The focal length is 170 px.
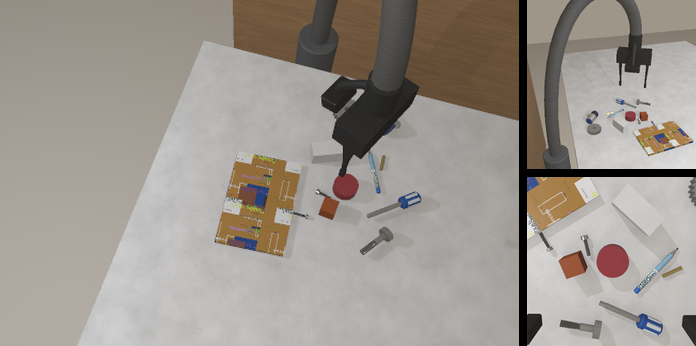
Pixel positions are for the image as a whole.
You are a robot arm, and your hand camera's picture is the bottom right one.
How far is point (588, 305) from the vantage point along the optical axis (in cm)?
29.4

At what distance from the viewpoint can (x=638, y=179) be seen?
0.805 ft

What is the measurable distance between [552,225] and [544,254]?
49 millimetres

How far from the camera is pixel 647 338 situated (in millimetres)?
313

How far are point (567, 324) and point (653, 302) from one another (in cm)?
14.9

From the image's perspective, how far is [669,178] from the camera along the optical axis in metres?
0.246

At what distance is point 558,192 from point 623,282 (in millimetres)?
170

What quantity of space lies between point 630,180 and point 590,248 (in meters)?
0.118

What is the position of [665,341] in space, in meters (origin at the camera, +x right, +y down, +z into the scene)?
(0.099, 0.146, 0.315)

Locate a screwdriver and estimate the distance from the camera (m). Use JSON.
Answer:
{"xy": [640, 320], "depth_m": 0.279}

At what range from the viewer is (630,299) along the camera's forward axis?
0.293 metres

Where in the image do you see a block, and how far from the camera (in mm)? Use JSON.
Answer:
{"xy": [573, 264], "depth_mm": 246}

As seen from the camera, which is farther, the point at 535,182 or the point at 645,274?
the point at 645,274

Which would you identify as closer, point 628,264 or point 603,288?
point 628,264

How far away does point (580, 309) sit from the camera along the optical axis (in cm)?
29.6

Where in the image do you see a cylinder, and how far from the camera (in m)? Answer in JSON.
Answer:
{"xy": [612, 261], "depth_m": 0.252}

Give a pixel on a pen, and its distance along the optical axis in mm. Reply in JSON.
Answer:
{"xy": [655, 271], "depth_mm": 272}

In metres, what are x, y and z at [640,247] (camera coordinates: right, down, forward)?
(0.046, -0.022, 0.271)

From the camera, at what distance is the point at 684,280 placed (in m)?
0.286

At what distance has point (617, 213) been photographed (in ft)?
0.844

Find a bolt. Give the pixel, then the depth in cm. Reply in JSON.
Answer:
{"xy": [586, 244], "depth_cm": 26.0}
